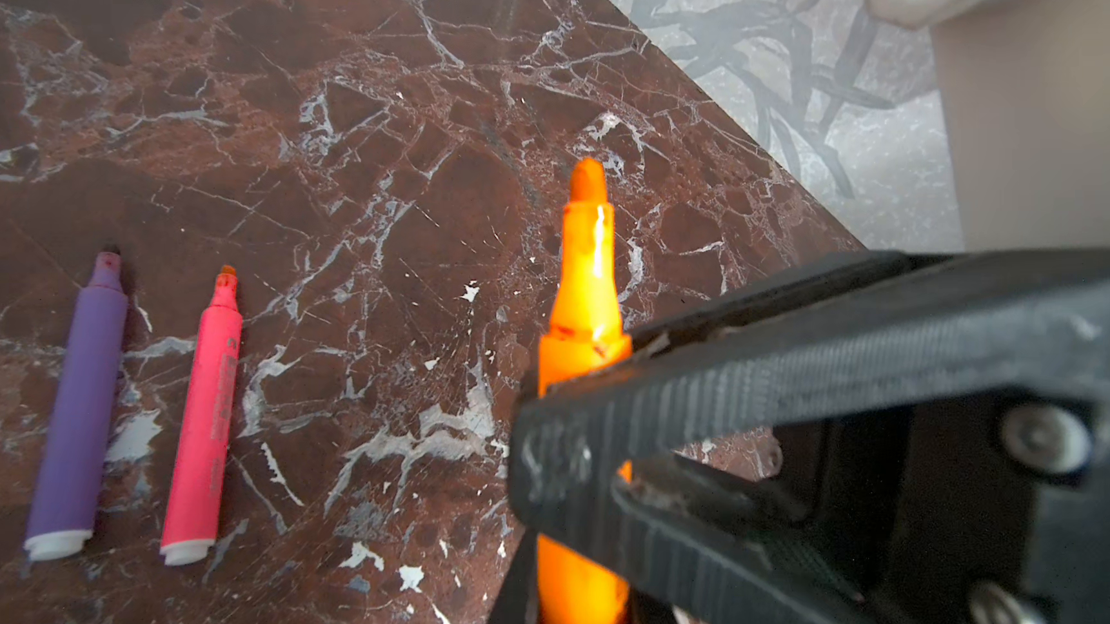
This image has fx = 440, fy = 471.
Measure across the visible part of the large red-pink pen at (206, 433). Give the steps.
Actual span ~ 11.9 cm
Edges: (185, 563), (234, 271)
Apparent span = sqrt((234 - 185)**2 + (563 - 271)**2) = 296 px
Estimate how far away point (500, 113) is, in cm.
36.0
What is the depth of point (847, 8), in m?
0.47
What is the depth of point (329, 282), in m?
0.24
